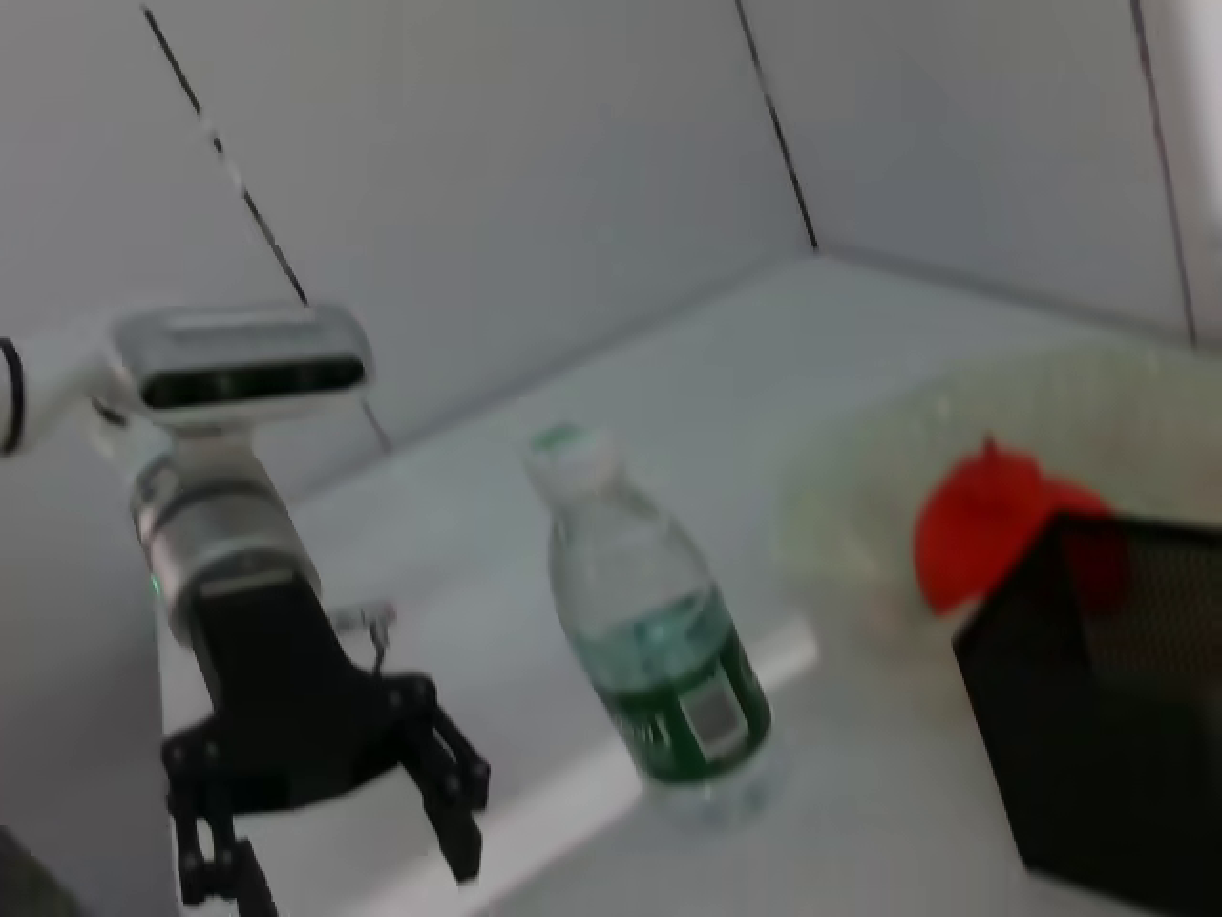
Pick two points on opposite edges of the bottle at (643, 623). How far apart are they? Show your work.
Real span ≈ 5.8 cm
Endpoints: (578, 656), (718, 586)
Span in pixels = sqrt((718 - 578)^2 + (656 - 586)^2) = 157 px
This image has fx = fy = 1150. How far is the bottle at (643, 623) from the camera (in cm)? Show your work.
Depth = focal length * real span / span in pixels = 1150 * 5.8 / 157 = 42.5 cm
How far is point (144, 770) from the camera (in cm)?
96.2
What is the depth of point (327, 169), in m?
0.856
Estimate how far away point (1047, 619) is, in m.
0.377
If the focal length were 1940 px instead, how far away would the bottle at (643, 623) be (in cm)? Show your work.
Depth = focal length * real span / span in pixels = 1940 * 5.8 / 157 = 71.7 cm
